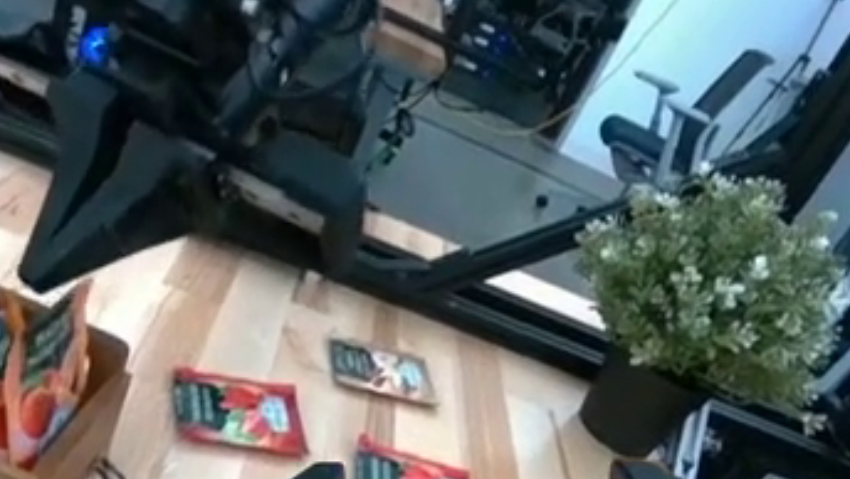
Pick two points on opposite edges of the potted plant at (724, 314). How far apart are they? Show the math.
Actual size ≈ 15.2 cm
Endpoints: (605, 316), (837, 313)
Size in the image = √((837 − 605)² + (316 − 313)²) = 232 px
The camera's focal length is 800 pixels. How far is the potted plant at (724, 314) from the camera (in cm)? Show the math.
Depth = focal length × actual size ÷ size in the image = 800 × 15.2 ÷ 232 = 52.4 cm
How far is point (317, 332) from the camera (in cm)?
58.4
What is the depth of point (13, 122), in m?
0.62
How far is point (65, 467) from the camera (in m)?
0.32
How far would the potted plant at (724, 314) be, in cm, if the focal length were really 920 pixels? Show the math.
Depth = focal length × actual size ÷ size in the image = 920 × 15.2 ÷ 232 = 60.3 cm
